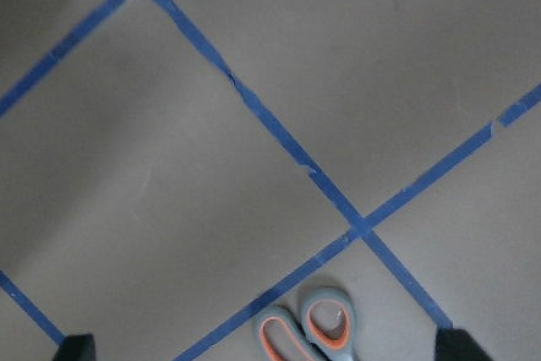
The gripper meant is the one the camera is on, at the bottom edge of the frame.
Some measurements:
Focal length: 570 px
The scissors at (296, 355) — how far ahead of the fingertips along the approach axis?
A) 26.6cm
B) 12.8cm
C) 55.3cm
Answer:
A
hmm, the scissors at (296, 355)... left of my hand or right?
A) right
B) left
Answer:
A
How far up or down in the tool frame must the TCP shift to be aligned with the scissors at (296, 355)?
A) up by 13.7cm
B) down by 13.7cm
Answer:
B
